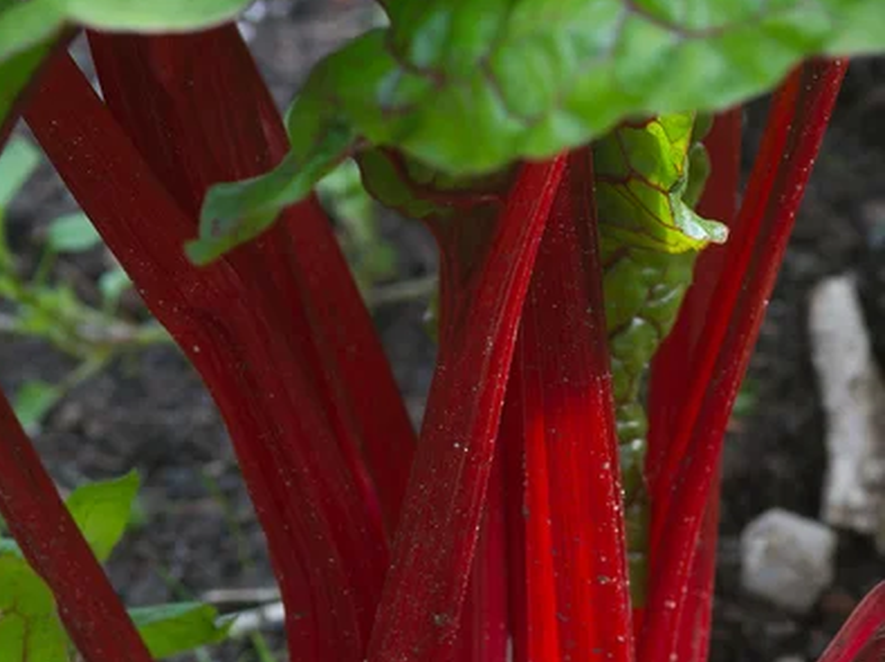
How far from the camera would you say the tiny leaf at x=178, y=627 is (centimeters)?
55.3cm

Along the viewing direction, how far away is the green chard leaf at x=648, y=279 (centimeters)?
50.3cm

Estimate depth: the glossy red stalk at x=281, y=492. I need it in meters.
0.512m

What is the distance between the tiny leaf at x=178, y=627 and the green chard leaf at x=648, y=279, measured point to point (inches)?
5.2in

